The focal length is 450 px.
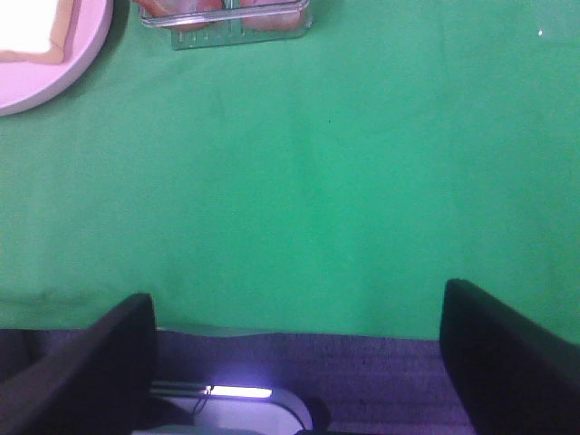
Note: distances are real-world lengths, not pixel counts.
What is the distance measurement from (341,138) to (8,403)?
305 mm

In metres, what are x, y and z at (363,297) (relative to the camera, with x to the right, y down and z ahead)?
(0.053, 0.069, 0.323)

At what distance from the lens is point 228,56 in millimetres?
383

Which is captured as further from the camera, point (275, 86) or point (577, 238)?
point (275, 86)

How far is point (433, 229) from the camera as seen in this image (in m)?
0.328

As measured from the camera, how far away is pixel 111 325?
9.8 cm

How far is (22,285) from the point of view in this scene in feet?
1.170

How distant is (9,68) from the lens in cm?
39.9

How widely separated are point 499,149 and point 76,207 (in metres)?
0.330

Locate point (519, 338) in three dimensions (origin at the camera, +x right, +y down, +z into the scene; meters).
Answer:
(0.043, 0.026, 0.086)

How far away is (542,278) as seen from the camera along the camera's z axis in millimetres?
312

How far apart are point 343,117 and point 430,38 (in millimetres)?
96

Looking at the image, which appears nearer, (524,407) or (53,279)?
(524,407)

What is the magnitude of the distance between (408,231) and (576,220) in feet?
0.373

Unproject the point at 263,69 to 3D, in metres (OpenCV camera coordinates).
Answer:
(-0.022, -0.109, 0.376)

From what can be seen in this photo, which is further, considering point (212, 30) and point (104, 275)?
point (212, 30)

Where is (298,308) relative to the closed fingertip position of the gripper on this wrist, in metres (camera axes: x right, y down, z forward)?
(0.006, 0.047, 0.207)

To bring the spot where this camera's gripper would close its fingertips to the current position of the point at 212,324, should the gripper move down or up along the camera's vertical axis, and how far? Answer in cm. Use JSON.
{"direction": "down", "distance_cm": 6.0}

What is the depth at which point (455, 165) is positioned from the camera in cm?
33.7

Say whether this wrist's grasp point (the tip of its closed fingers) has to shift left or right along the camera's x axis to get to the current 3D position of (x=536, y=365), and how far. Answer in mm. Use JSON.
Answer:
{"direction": "right", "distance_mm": 42}

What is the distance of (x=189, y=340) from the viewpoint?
335 mm

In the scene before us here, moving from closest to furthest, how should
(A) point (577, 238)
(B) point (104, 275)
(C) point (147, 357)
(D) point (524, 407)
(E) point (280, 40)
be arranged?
(D) point (524, 407), (C) point (147, 357), (A) point (577, 238), (B) point (104, 275), (E) point (280, 40)

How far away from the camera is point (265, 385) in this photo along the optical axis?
1.083 feet

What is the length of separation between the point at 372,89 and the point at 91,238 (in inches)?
9.87

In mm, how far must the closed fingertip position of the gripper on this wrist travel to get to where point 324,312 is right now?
211

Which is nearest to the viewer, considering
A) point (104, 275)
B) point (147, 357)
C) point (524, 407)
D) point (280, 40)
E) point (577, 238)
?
point (524, 407)

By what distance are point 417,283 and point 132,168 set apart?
238 millimetres
